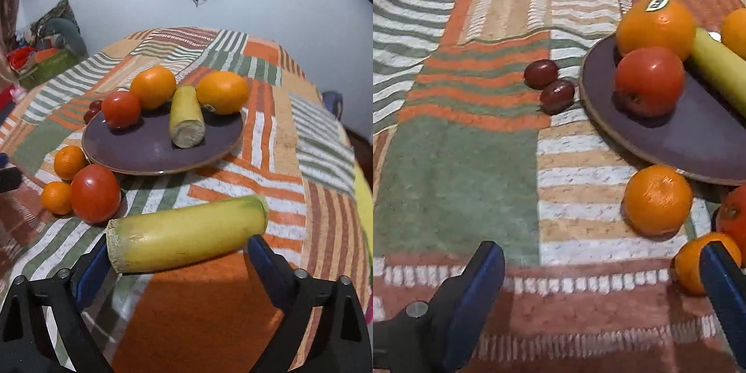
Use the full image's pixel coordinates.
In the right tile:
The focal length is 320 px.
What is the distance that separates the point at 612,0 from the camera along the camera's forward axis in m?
0.303

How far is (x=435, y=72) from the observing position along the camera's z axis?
9.61 inches

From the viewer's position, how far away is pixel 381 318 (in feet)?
0.442

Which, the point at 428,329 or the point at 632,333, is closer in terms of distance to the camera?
the point at 428,329

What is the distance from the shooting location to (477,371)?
5.00 inches

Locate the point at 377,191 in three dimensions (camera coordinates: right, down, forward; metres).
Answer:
(-0.117, 0.005, 0.179)

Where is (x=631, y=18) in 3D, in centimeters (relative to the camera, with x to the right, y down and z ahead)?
(5.2, -12.8, 21.4)

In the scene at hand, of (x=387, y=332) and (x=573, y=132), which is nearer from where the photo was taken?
(x=387, y=332)

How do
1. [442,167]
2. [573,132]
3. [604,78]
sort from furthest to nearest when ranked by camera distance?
[604,78]
[573,132]
[442,167]

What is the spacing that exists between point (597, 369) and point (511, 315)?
4.8cm

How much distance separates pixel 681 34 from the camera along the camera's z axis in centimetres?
20.5

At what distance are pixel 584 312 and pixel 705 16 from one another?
1.110 feet

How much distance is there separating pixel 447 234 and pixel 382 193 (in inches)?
2.21

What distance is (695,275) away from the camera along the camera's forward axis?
137 mm

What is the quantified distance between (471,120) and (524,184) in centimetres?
6.8

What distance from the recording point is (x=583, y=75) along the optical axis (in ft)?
0.741

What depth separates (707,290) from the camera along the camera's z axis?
9.7 cm
